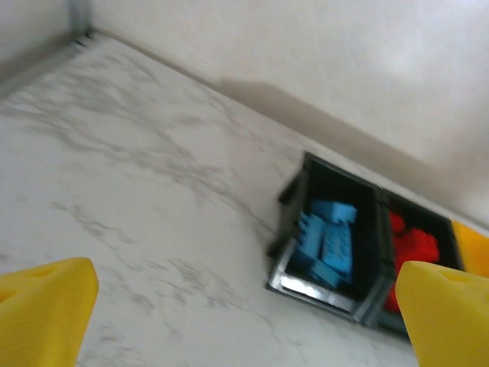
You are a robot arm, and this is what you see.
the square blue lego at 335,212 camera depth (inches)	15.2
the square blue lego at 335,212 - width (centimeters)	2.6
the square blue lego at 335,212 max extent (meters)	0.063
